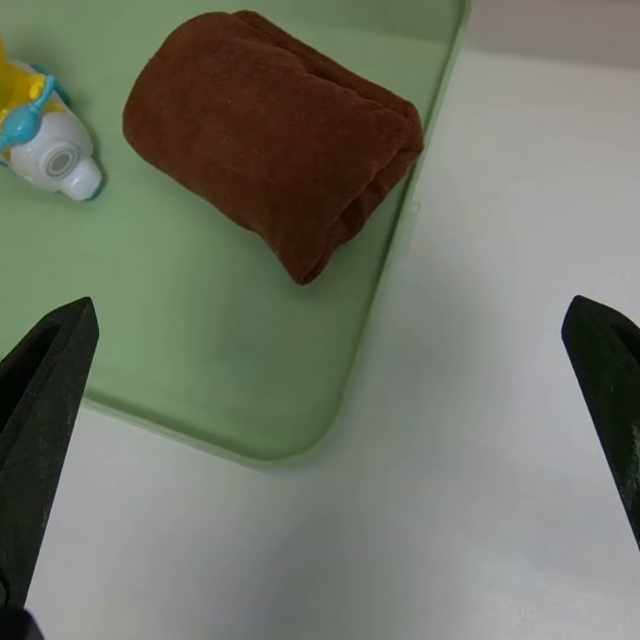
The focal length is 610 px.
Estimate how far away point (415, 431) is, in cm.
27.0
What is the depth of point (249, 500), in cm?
28.1
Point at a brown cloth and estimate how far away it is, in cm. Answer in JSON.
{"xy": [285, 138], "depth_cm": 24.4}
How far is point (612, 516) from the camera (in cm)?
24.5
